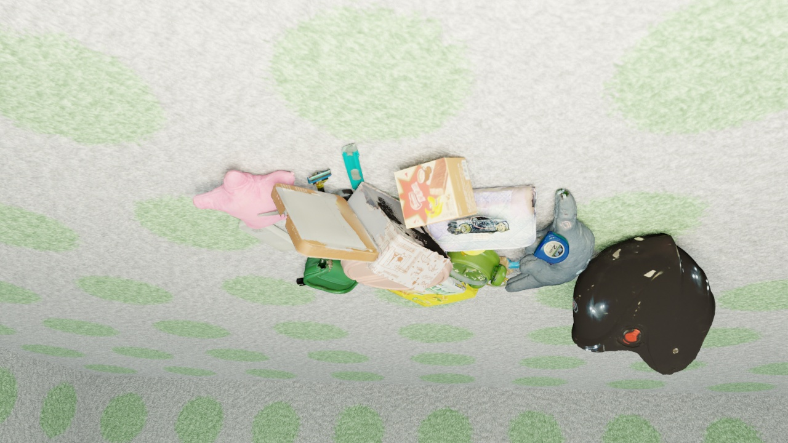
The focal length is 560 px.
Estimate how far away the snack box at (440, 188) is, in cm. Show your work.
Edges: (399, 198), (471, 183)
Real size ≈ 11.6 cm
Apparent size = sqrt((471 - 399)^2 + (198 - 183)^2) = 74 px
Distance from the camera = focal length * real size / apparent size = 560 * 11.6 / 74 = 87.8 cm
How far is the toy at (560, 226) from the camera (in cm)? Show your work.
Edges: (566, 189), (511, 292)
Real size ≈ 22.8 cm
Apparent size = sqrt((566 - 511)^2 + (292 - 189)^2) = 117 px
Distance from the camera = focal length * real size / apparent size = 560 * 22.8 / 117 = 109.1 cm
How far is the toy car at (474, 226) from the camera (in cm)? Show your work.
Edges: (447, 226), (508, 223)
Real size ≈ 10.0 cm
Apparent size = sqrt((508 - 447)^2 + (226 - 223)^2) = 61 px
Distance from the camera = focal length * real size / apparent size = 560 * 10.0 / 61 = 91.8 cm
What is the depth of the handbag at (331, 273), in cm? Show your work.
Edges: (304, 269), (357, 283)
Real size ≈ 12.9 cm
Apparent size = sqrt((357 - 304)^2 + (283 - 269)^2) = 55 px
Distance from the camera = focal length * real size / apparent size = 560 * 12.9 / 55 = 131.3 cm
